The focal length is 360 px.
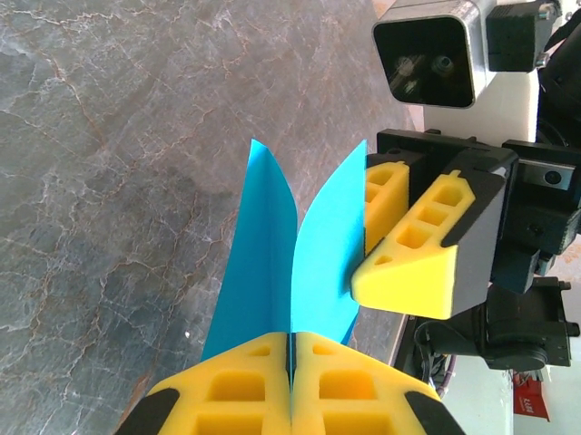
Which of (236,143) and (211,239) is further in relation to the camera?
(236,143)

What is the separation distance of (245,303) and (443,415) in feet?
0.183

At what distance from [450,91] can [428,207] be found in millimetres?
52

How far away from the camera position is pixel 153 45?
196 millimetres

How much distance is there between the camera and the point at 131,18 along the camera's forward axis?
187 mm

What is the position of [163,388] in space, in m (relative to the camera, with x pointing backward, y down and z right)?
(-0.064, 0.031, -0.022)

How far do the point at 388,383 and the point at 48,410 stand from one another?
0.134 m

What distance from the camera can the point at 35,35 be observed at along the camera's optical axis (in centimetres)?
15.0

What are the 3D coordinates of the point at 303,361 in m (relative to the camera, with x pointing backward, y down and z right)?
(-0.074, 0.030, 0.004)

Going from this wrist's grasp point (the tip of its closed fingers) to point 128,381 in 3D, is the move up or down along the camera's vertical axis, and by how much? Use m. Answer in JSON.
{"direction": "down", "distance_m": 0.038}

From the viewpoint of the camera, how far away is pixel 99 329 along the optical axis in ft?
0.495

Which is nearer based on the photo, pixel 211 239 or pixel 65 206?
pixel 65 206

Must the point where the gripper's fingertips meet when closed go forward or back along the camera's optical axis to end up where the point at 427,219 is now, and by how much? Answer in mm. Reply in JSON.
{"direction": "forward", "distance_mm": 48}

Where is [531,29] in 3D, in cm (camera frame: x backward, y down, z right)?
(-12.3, -6.6, 8.5)

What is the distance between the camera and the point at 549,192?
15.2cm

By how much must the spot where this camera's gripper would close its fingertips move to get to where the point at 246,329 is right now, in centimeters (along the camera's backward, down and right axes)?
(-0.3, -0.5, -1.2)

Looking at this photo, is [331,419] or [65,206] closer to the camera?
[331,419]

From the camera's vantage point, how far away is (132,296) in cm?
16.5

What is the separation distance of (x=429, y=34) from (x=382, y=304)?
0.106 metres

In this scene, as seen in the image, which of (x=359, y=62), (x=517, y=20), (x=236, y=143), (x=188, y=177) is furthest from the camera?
(x=359, y=62)

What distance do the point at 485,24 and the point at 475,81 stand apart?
2.0cm

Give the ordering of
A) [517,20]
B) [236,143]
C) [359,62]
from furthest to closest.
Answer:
[359,62] → [236,143] → [517,20]

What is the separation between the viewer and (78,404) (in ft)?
0.461

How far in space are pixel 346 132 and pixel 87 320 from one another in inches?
11.62

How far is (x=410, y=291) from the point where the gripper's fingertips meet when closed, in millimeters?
60

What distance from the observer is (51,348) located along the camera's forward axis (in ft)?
0.447

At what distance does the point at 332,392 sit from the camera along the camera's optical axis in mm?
72
